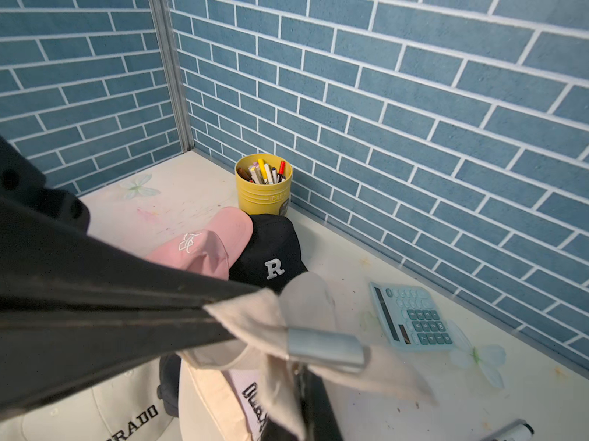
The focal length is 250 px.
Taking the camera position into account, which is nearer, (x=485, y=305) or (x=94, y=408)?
(x=94, y=408)

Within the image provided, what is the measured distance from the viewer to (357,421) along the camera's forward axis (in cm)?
36.0

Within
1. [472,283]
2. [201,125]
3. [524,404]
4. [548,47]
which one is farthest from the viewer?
[201,125]

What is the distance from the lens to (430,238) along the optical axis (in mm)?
534

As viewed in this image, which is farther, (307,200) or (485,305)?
(307,200)

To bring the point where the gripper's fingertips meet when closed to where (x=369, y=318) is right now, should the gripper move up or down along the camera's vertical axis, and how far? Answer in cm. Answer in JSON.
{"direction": "down", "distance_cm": 12.5}

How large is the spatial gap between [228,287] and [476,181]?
0.504 m

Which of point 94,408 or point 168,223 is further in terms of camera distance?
point 168,223

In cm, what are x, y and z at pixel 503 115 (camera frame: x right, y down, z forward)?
(31.4, -14.7, 37.9)

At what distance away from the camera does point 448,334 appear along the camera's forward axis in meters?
0.464

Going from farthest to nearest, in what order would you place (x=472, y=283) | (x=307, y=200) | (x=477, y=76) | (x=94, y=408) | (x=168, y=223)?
1. (x=307, y=200)
2. (x=168, y=223)
3. (x=472, y=283)
4. (x=477, y=76)
5. (x=94, y=408)

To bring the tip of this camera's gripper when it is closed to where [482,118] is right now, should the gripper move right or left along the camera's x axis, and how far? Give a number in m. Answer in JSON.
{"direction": "right", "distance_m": 0.294}

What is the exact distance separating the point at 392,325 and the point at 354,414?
0.153 m

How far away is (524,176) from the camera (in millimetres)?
394

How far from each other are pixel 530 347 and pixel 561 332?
0.186ft

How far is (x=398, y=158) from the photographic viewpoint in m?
0.496

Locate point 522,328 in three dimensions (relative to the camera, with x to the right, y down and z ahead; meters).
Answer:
(0.464, 0.206, 0.499)

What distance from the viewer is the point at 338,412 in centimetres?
36.5

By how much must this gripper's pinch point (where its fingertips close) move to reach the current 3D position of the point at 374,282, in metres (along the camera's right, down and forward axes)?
(0.174, 0.075, 0.447)

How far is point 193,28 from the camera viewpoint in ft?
2.143

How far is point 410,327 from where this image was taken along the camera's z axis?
454 millimetres

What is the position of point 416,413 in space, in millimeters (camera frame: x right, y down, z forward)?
(190, 280, 376)

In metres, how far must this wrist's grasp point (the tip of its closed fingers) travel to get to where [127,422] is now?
0.309

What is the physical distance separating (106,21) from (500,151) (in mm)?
867

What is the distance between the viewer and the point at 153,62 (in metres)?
0.715

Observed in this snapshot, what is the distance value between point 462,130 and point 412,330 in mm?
334

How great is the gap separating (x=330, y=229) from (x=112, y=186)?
608 millimetres
